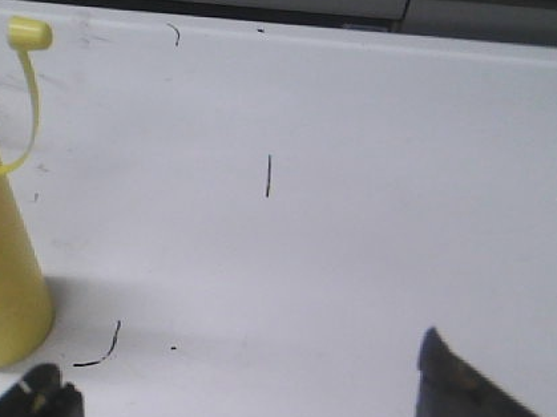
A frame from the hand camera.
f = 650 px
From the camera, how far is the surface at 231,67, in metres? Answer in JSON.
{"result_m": 0.51}
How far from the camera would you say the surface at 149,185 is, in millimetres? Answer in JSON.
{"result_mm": 433}
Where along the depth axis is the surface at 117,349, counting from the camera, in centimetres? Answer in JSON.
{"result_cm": 36}
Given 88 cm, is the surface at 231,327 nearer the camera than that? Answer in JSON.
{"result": true}
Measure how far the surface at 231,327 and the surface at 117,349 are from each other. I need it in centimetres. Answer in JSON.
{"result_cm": 7}
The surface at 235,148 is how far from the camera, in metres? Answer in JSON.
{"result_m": 0.46}
